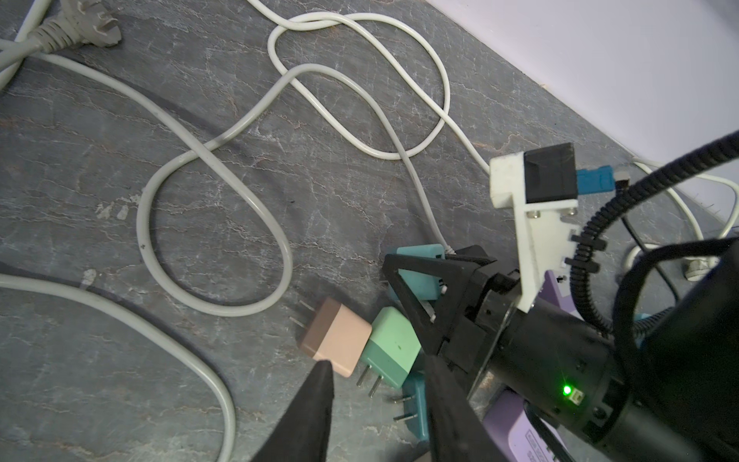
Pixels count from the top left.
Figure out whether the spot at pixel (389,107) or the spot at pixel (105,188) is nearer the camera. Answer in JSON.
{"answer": "spot at pixel (105,188)"}
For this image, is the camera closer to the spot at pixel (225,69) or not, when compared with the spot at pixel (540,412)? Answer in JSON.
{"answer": false}
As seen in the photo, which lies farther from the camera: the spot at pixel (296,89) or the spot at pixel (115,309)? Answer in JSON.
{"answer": "spot at pixel (296,89)"}
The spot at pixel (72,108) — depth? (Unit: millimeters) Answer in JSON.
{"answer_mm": 201}
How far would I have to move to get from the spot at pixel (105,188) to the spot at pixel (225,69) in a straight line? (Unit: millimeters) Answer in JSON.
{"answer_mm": 141}
